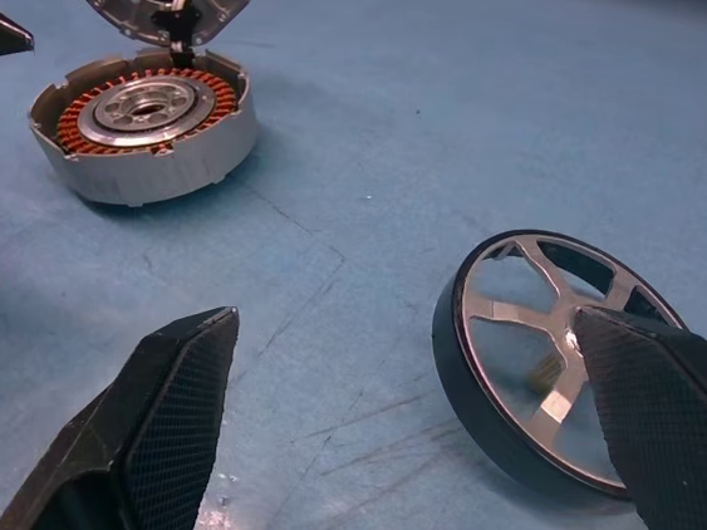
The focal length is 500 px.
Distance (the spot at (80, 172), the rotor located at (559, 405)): 193 millimetres
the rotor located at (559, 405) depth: 126 millimetres
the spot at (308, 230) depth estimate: 213 millimetres
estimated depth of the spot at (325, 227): 213 millimetres
